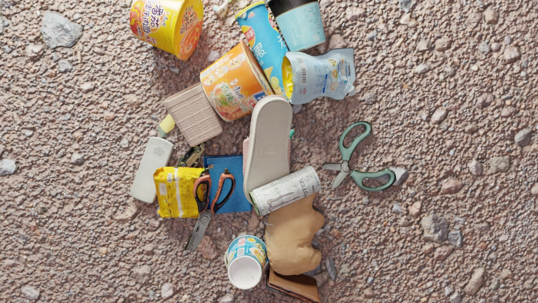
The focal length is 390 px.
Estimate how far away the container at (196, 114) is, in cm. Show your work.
Edges: (181, 90), (207, 140)
Actual size ≈ 12.0 cm
Apparent size = sqrt((207 - 181)^2 + (140 - 90)^2) = 56 px
Depth = focal length * actual size / apparent size = 390 * 12.0 / 56 = 83.6 cm
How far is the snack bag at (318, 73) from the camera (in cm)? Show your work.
Edges: (282, 76), (355, 76)
Actual size ≈ 15.5 cm
Apparent size = 355 - 282 = 73 px
Depth = focal length * actual size / apparent size = 390 * 15.5 / 73 = 82.8 cm
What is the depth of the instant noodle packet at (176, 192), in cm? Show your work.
Edges: (156, 191), (205, 191)
Actual size ≈ 11.0 cm
Apparent size = 205 - 156 = 49 px
Depth = focal length * actual size / apparent size = 390 * 11.0 / 49 = 87.6 cm
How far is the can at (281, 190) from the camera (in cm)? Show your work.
Edges: (252, 205), (318, 176)
Actual size ≈ 15.2 cm
Apparent size = sqrt((318 - 252)^2 + (205 - 176)^2) = 72 px
Depth = focal length * actual size / apparent size = 390 * 15.2 / 72 = 82.3 cm
